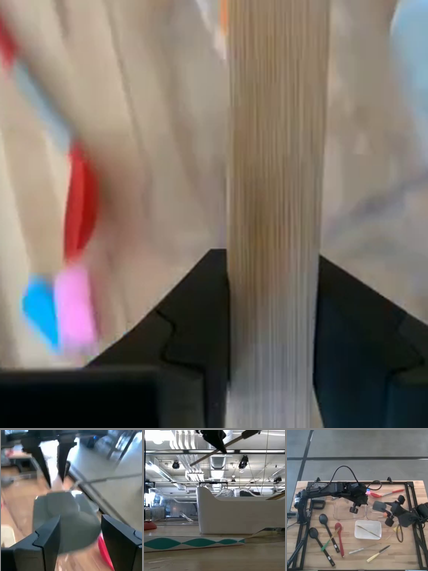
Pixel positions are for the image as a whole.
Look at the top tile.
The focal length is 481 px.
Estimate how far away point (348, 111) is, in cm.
35.7
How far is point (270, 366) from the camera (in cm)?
8.4
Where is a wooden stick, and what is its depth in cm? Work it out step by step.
Position in the image: (271, 110)
Edges: (227, 183), (322, 183)
Span in pixels = 322 - 227 = 95 px
Real span: about 1.6 cm
Distance = focal length * real span / span in pixels = 481 * 1.6 / 95 = 8.1 cm
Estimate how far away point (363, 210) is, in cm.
34.3
